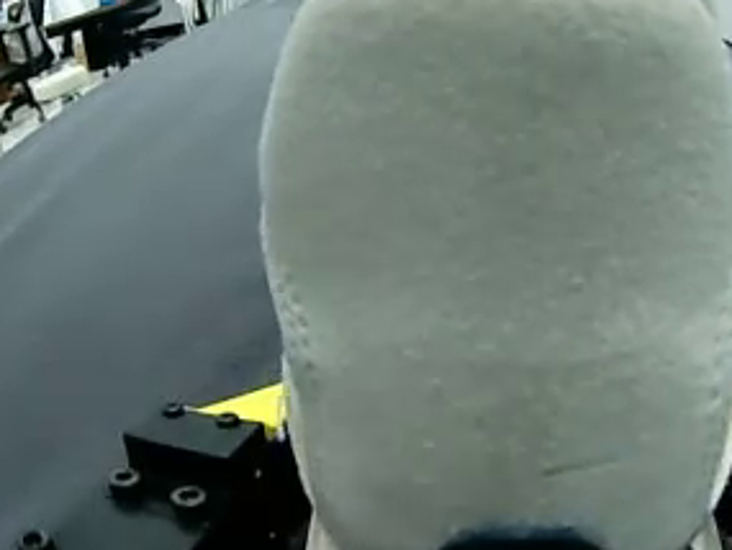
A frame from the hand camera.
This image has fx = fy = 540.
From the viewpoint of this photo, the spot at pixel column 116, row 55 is 3.530 m away.
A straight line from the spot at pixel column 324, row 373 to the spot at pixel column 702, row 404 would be 0.047 m long.
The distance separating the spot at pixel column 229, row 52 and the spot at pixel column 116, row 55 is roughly 3.713 m.
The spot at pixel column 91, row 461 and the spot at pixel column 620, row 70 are 0.171 m apart.
